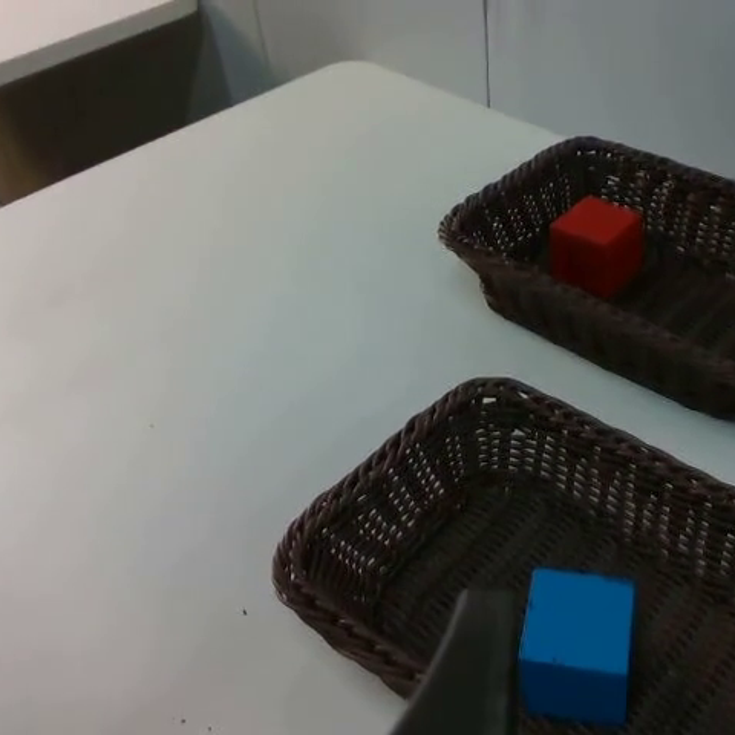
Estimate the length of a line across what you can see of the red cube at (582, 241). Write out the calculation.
True size ≈ 7.2 cm
Endpoints: (550, 230), (640, 262)
Size in the image = √((640 - 550)² + (262 - 230)²) = 96 px
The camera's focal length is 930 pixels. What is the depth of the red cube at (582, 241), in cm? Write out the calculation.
Depth = focal length · true size / size in the image = 930 · 7.2 / 96 = 69.8 cm
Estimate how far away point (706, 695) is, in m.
0.46
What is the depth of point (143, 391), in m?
0.66
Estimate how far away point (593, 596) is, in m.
0.44
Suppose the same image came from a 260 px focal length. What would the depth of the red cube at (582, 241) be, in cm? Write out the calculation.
Depth = focal length · true size / size in the image = 260 · 7.2 / 96 = 19.5 cm
